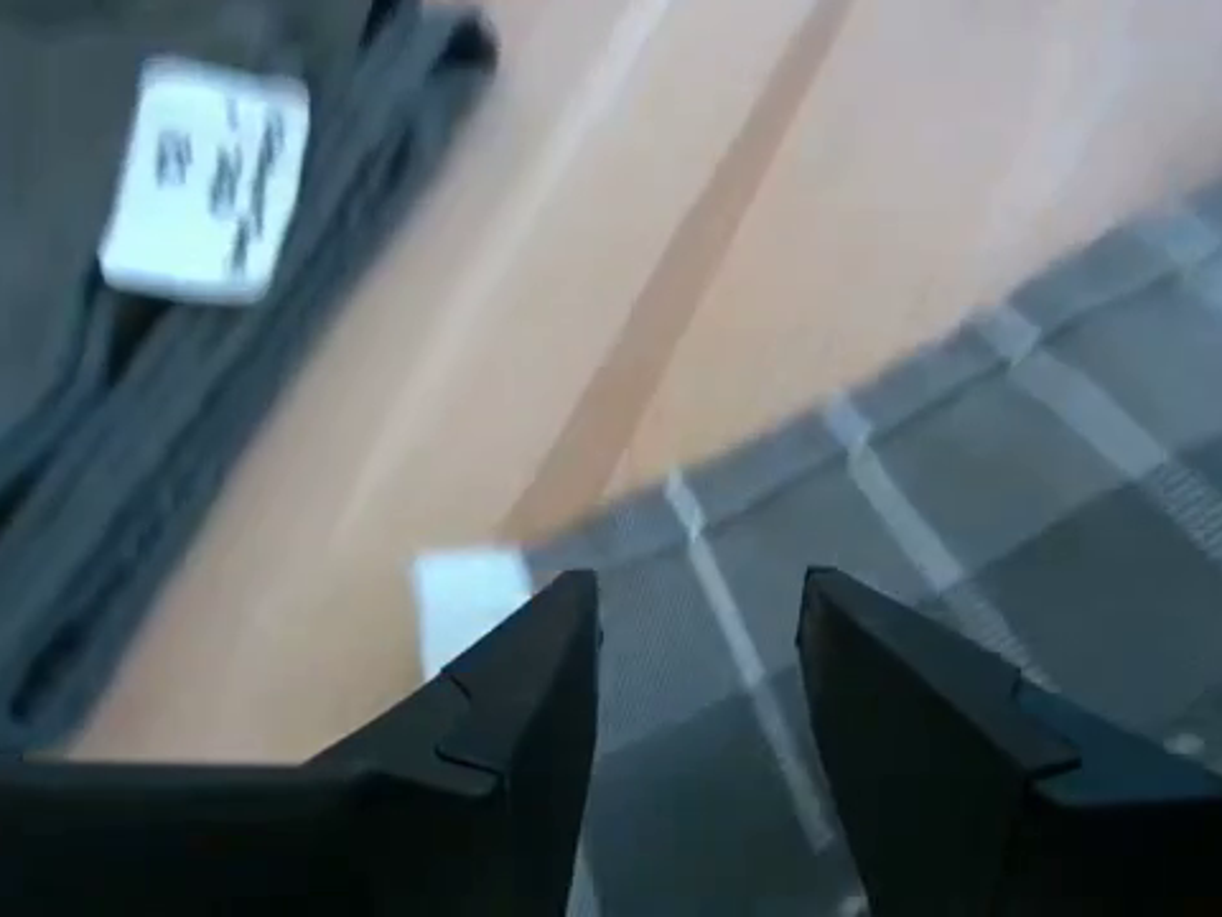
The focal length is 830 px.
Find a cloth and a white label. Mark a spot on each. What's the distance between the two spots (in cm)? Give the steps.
Cloth: at (19, 406), depth ≈ 16.2 cm
White label: at (204, 202), depth ≈ 17.5 cm
Offset across the image ≈ 5.4 cm
Depth offset = 17.5 - 16.2 = 1.3 cm
Total distance = √(offset across the image² + depth offset²) = √(5.4² + 1.3²) = 5.6 cm
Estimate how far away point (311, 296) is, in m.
0.181
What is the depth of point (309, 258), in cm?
17.9
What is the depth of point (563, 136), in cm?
19.8
